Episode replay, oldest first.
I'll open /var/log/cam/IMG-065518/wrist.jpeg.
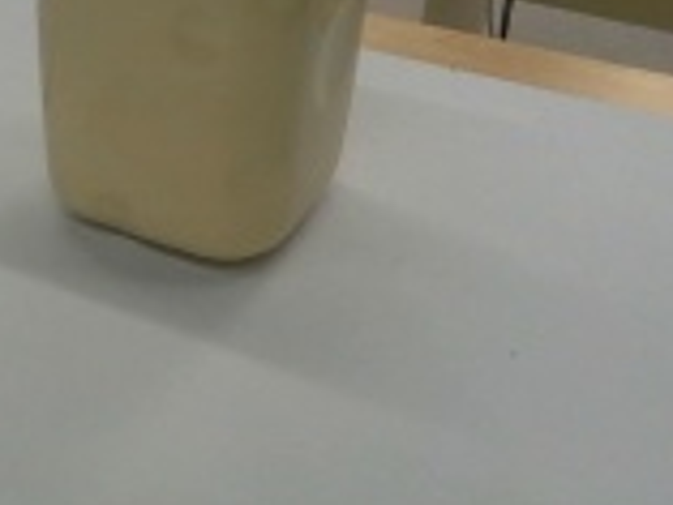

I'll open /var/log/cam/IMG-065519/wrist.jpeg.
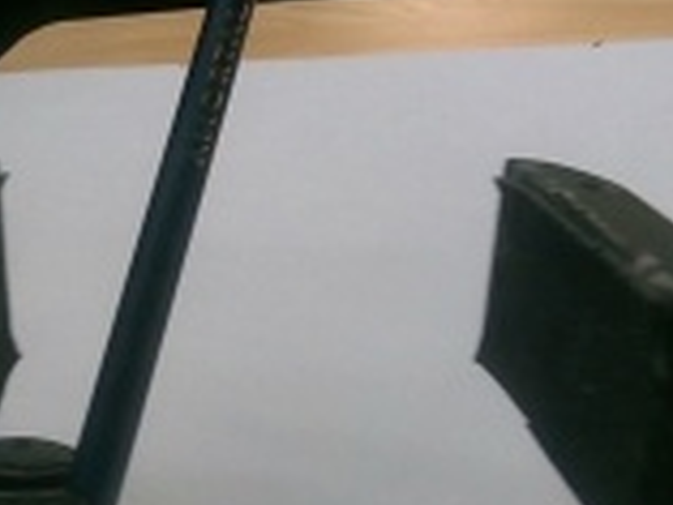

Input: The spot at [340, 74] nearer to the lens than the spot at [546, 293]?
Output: No.
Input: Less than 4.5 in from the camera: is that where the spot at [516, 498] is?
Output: No.
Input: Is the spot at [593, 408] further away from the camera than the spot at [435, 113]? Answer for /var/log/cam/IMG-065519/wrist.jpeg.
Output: No.
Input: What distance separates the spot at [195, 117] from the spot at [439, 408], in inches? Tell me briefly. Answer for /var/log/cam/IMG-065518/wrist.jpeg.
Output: Around 4.0 in, point to point.
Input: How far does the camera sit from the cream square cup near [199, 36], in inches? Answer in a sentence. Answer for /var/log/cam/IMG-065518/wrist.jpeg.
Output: The cream square cup near [199, 36] sits about 9.5 in away.
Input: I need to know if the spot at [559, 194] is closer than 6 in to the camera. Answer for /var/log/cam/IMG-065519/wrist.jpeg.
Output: Yes.
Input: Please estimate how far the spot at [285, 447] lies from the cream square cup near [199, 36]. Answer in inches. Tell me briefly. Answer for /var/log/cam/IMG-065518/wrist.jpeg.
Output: Straight line: 4.3 in.
